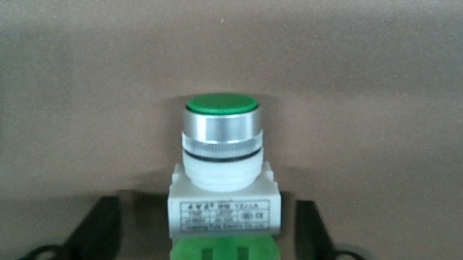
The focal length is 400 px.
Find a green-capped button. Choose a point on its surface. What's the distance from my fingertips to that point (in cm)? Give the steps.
Where the fingertips would meet: pixel (207, 232), depth ≈ 16.4 cm
Green-capped button: pixel (221, 103), depth ≈ 13.2 cm
Ahead = object depth - fingertip depth = 13.2 - 16.4 = -3.2 cm
Right of the fingertips ≈ 0.7 cm
Down from the fingertips ≈ -5.5 cm
Total distance = sqrt(ahead^2 + right^2 + down^2) = sqrt((-3.2)^2 + 0.7^2 + (-5.5)^2) = 6.4 cm
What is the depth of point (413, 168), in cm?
15.5
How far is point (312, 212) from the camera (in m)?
0.147
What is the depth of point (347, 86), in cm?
14.8
